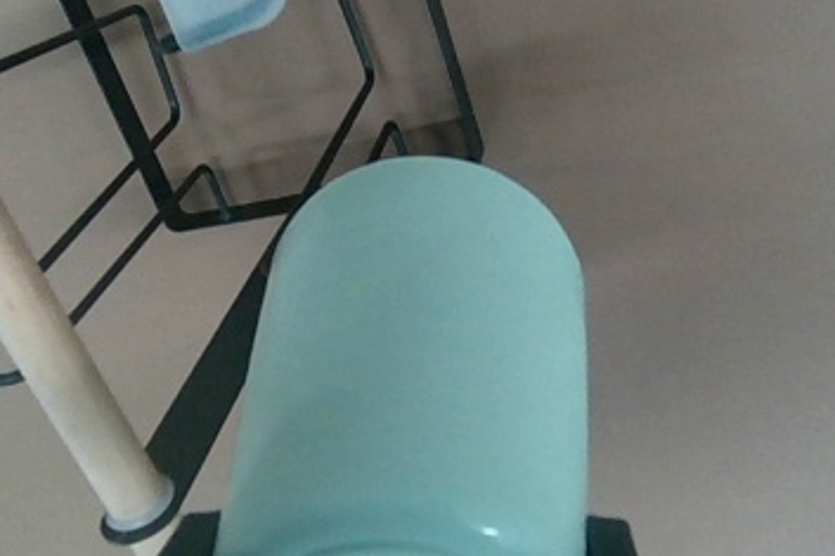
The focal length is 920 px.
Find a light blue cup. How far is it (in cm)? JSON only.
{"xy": [400, 554], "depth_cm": 12.1}
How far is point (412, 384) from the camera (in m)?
0.138
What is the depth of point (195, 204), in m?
0.371
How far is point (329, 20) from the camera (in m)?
0.328
